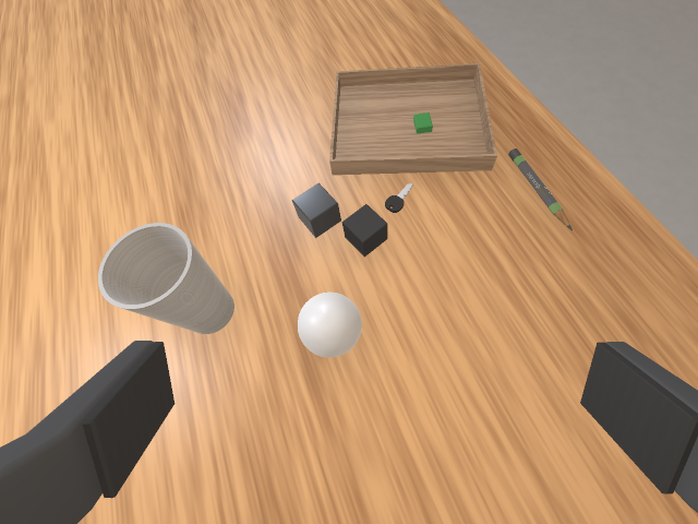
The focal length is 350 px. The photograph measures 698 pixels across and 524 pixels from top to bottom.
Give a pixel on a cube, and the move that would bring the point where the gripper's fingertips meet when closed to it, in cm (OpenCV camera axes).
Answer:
(365, 229), offset (0.8, -5.9, 24.9)

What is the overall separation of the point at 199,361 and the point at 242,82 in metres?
0.389

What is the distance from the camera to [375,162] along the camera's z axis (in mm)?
387

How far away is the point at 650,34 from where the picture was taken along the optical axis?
5.815ft

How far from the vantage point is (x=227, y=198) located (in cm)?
40.9

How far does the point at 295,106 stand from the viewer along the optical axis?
46.7 centimetres

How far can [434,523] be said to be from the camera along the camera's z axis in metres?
0.258

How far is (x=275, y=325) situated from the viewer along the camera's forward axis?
335 mm

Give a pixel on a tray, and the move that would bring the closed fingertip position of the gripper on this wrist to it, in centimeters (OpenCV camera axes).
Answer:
(390, 124), offset (4.4, -19.7, 34.5)

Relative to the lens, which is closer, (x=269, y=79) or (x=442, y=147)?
(x=442, y=147)

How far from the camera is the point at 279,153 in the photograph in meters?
0.432

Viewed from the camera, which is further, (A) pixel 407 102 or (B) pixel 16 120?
(B) pixel 16 120

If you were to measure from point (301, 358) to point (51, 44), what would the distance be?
2.277 feet

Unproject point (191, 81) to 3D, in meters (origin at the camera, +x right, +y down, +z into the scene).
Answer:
(-0.229, -0.263, 0.510)

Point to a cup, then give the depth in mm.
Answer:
(156, 271), 301 mm

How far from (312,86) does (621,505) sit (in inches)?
21.06

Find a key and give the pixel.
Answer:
(397, 200)

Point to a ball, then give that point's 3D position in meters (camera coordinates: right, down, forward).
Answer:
[329, 324], at (-0.015, 0.049, 0.275)

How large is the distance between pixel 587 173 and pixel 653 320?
16.5cm

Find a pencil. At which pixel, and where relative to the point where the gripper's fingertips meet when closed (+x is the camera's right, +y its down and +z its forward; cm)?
[539,187], offset (19.1, -10.6, 27.9)

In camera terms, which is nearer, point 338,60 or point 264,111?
point 264,111

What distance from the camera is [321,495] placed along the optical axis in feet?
0.891

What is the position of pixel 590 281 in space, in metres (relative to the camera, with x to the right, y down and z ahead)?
(0.226, 0.018, 0.327)
